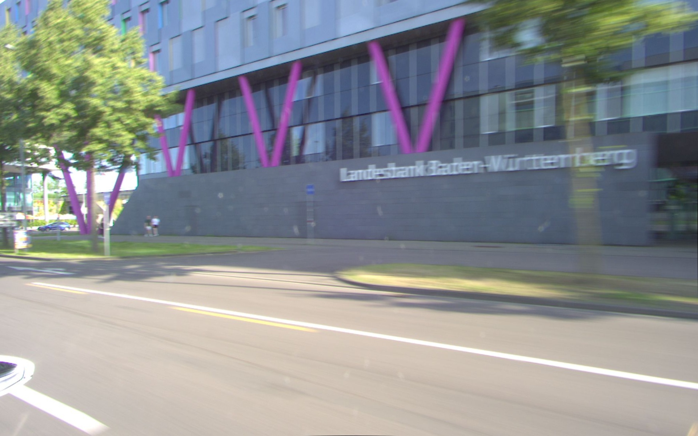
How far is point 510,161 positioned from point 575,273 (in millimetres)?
9859

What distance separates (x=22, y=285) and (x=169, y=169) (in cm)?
2390

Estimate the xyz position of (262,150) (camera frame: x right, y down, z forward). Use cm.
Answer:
(-638, -521, 2617)

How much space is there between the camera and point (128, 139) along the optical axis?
625 inches

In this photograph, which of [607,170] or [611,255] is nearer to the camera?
[611,255]

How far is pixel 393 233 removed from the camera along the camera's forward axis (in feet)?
69.8

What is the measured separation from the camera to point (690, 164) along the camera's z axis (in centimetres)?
1770

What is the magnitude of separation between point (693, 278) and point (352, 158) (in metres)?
18.5

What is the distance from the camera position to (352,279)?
889cm

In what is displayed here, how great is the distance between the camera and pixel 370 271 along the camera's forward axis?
998 cm

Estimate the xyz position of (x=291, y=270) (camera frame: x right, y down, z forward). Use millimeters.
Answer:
(-1831, 1382, 11214)

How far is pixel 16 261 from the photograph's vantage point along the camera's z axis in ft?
51.5

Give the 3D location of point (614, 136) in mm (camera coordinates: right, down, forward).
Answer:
(11986, -3860, 16153)

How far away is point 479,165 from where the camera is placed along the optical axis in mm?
18783

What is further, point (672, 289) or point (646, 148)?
point (646, 148)

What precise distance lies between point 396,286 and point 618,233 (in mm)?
13827

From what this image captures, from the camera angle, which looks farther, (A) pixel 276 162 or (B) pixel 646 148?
(A) pixel 276 162

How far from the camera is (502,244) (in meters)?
17.8

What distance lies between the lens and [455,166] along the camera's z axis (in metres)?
19.5

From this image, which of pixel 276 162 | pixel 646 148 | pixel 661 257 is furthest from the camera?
pixel 276 162

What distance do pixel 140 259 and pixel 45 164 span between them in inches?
503

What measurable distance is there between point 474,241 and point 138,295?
16002 mm

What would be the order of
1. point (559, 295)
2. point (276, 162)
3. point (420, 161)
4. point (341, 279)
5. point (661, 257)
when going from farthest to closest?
1. point (276, 162)
2. point (420, 161)
3. point (661, 257)
4. point (341, 279)
5. point (559, 295)
